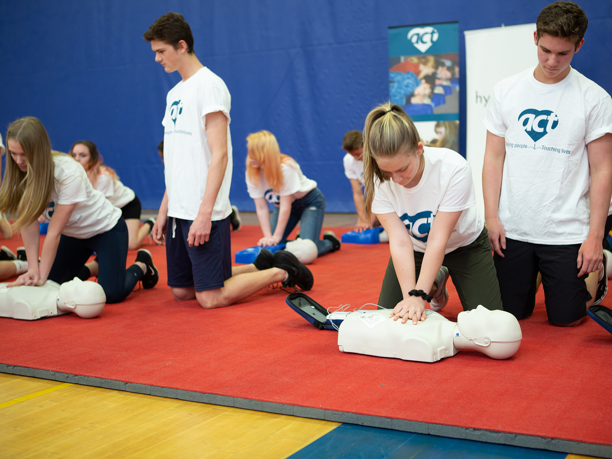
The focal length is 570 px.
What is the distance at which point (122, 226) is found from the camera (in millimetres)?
3000

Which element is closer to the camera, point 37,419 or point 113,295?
point 37,419

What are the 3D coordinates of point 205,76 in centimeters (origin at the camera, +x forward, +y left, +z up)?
(259, 45, 69)

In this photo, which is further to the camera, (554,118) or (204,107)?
(204,107)

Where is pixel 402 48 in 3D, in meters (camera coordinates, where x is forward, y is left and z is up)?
(6.00, -1.02, 1.91)

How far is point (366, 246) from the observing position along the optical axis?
4.63 m

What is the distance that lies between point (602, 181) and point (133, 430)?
1803mm

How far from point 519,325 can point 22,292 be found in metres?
2.09

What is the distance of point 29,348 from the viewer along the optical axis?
213cm

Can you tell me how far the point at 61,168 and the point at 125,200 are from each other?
6.56 feet

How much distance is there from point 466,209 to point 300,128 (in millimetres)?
5588

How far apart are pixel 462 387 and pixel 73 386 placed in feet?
3.88

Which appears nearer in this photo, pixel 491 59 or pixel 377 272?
pixel 377 272

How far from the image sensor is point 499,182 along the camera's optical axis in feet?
7.58

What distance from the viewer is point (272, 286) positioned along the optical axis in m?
3.10

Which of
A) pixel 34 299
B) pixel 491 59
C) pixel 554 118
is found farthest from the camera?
pixel 491 59

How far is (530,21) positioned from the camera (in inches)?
235

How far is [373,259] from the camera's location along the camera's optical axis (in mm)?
3940

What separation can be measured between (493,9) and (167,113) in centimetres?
472

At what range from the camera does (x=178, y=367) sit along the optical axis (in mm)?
1868

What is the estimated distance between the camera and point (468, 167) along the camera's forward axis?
6.18 feet

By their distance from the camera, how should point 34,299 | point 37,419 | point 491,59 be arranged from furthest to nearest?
point 491,59, point 34,299, point 37,419

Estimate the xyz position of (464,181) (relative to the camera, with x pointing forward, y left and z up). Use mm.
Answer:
(1862, -519, 157)
